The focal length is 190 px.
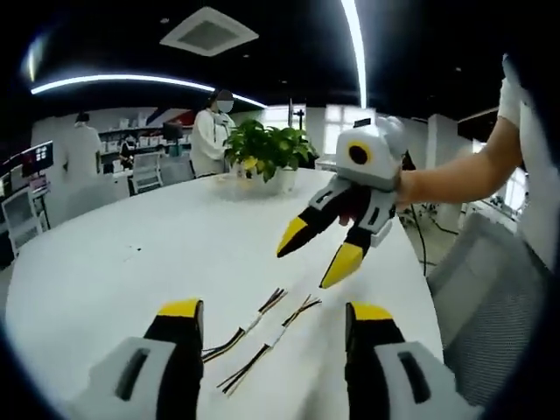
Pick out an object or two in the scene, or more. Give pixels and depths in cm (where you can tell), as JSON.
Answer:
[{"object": "white round table", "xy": [114, 263]}, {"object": "potted plant", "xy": [262, 153], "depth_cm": 66.9}]

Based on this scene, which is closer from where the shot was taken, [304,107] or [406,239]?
[406,239]

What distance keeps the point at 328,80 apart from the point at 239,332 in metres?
4.917

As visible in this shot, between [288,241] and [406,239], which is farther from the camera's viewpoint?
[406,239]

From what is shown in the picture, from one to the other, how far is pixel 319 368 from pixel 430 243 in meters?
2.890

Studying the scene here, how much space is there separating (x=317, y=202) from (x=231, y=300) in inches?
7.05

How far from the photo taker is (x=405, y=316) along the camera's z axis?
0.198 metres

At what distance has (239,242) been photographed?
39.9 cm

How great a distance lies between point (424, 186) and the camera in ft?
0.705

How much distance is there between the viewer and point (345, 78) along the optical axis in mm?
3178

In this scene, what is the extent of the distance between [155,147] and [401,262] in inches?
225.21

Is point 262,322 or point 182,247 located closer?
point 262,322

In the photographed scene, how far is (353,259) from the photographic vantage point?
15.9cm

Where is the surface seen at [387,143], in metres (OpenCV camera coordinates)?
(0.115, -0.078, 0.158)

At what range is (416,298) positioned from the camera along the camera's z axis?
226 mm

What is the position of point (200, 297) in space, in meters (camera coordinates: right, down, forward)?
(-0.113, 0.118, 0.237)

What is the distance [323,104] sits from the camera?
5034 millimetres

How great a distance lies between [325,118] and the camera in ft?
16.930
